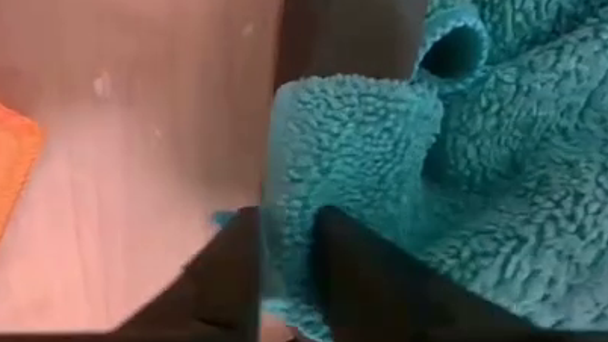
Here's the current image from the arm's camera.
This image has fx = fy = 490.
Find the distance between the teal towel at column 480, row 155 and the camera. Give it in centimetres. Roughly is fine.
Around 11 centimetres.

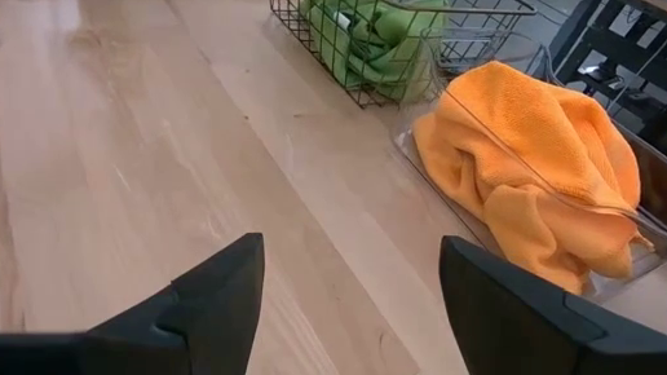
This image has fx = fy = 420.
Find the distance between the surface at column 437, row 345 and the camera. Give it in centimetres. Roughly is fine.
Around 27 centimetres.

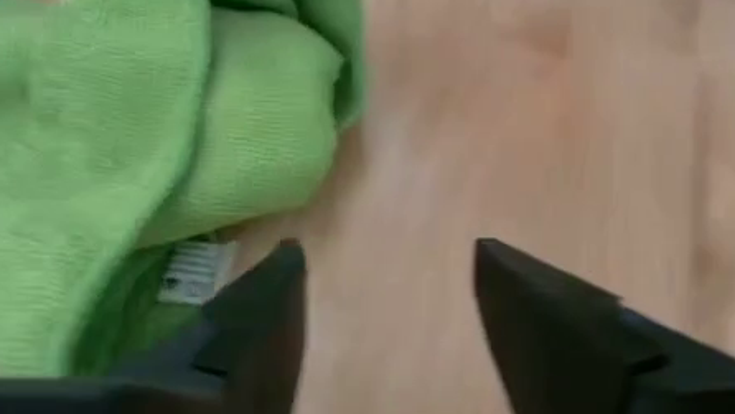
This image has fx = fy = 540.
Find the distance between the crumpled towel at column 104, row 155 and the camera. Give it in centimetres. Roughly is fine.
Around 14 centimetres.

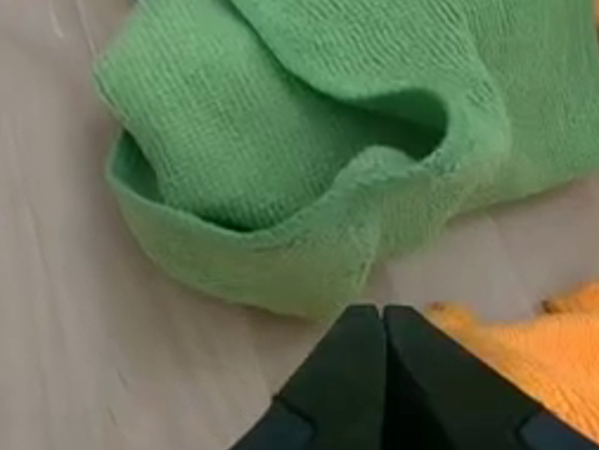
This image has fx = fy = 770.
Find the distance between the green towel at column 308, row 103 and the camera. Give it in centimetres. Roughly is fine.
Around 19 centimetres.

